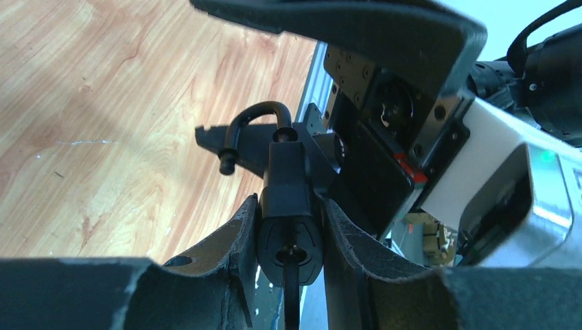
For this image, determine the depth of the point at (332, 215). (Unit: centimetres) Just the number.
11.6

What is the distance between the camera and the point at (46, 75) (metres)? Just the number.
0.216

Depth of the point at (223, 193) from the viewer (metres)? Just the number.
0.354

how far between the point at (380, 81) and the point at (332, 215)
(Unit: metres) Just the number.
0.075

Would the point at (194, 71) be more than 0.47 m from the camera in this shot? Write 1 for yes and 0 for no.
0

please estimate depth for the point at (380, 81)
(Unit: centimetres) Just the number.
14.9

